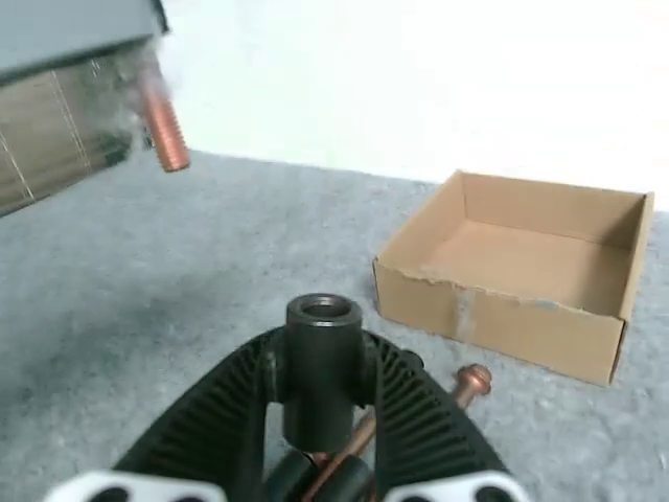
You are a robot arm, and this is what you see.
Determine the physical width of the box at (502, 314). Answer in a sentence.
The box at (502, 314) has a width of 15 cm.
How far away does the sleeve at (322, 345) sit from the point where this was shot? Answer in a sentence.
The range from the camera to the sleeve at (322, 345) is 11 cm.
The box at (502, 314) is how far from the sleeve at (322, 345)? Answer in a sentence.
The distance from the sleeve at (322, 345) to the box at (502, 314) is 20 cm.
